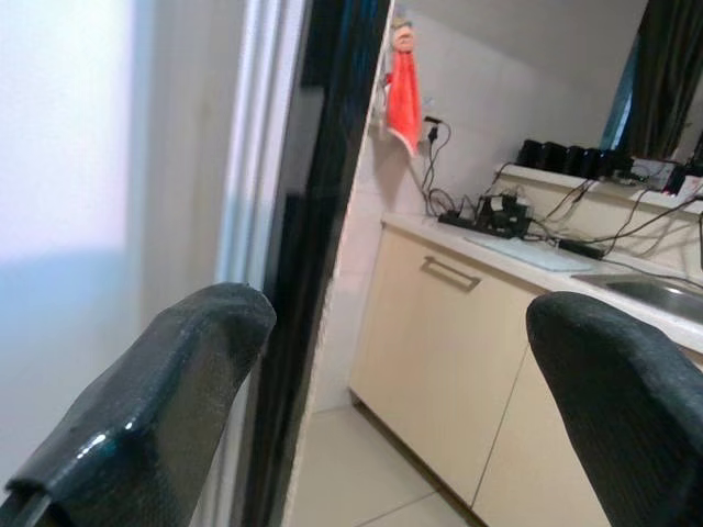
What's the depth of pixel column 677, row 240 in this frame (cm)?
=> About 104.0 cm from the camera.
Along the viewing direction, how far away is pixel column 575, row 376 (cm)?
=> 8.3 cm or so.
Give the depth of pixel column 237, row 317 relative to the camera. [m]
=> Somewhere near 0.086 m.
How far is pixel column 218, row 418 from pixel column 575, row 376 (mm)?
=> Looks like 65 mm.
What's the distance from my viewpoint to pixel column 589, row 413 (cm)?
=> 7.8 cm.
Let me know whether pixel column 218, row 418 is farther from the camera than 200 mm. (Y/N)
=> N
